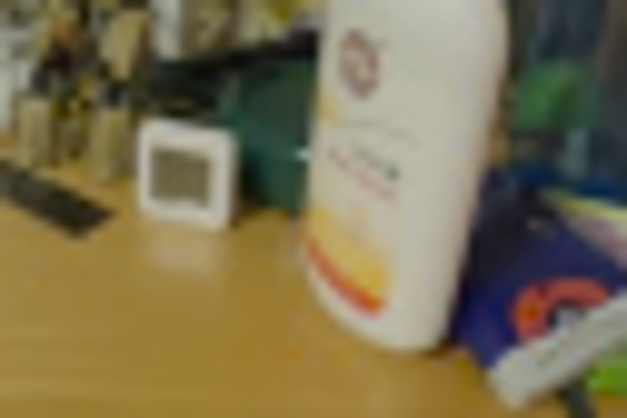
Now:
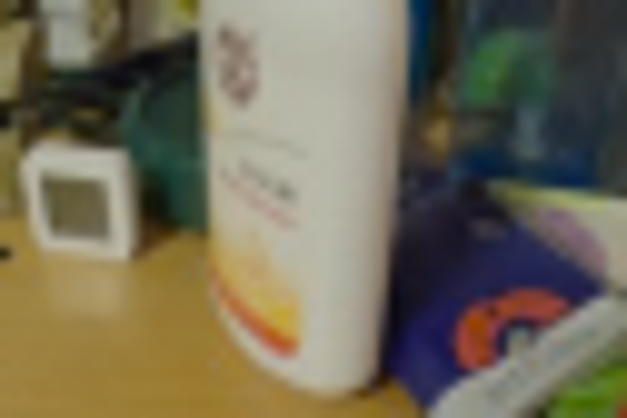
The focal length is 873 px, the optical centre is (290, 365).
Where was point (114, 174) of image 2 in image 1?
[220, 152]
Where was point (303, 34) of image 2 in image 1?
[422, 44]
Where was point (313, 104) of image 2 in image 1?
[423, 101]
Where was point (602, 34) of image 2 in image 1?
out of view
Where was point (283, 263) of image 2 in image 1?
[379, 234]
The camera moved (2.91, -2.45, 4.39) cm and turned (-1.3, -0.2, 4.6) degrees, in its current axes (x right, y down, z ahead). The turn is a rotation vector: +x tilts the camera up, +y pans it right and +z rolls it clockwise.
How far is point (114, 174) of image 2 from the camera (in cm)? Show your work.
Match in image 1: (220, 152)
Lens distortion: too large to triangulate
Estimated depth ≈ 31.2 cm
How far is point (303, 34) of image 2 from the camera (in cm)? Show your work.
Match in image 1: (422, 44)
Lens distortion: too large to triangulate
Estimated depth ≈ 20.1 cm
